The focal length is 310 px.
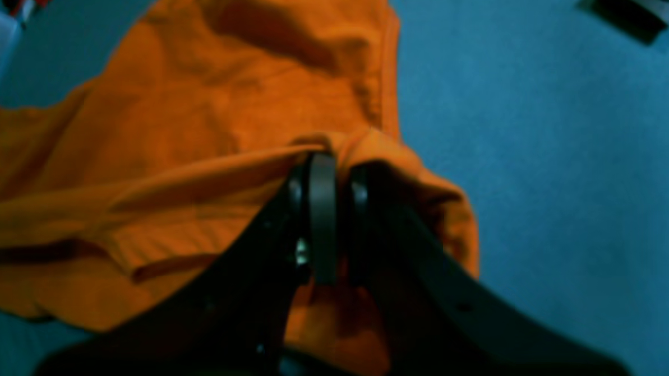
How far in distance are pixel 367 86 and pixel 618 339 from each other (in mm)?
148

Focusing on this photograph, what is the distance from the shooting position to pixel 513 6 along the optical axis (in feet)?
0.534

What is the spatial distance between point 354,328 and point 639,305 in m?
0.107

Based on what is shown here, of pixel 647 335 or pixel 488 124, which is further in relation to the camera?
pixel 488 124

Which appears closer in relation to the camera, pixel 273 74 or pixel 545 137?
pixel 545 137

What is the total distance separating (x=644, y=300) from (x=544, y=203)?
0.047m

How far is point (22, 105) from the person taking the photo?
0.350 metres

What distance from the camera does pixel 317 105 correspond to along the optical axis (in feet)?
0.559

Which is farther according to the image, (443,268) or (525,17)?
(525,17)

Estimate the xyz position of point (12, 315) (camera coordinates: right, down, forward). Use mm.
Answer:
(-250, 99, 234)

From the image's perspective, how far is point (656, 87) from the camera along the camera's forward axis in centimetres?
12.8

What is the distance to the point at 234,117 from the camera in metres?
0.186

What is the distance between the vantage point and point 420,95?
16.8cm

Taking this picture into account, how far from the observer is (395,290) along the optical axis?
7.5cm

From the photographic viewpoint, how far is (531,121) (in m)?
0.143

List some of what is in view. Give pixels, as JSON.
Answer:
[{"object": "t-shirt", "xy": [201, 128]}]

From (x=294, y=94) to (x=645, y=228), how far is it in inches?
6.68

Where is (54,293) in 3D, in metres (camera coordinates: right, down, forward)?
(-0.181, 0.068, 0.196)
